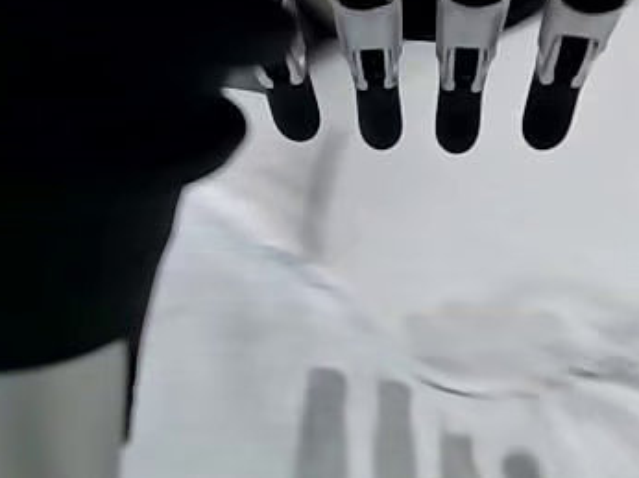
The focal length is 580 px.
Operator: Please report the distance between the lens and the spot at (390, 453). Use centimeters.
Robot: 27.7 centimeters
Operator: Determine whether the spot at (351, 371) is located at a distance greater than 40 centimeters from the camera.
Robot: Nope
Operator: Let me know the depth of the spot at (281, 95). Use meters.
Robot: 0.171 meters
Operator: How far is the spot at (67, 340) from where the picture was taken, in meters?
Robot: 0.066 meters
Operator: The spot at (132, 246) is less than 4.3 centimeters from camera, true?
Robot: Nope
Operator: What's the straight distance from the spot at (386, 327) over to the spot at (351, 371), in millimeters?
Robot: 36 millimeters
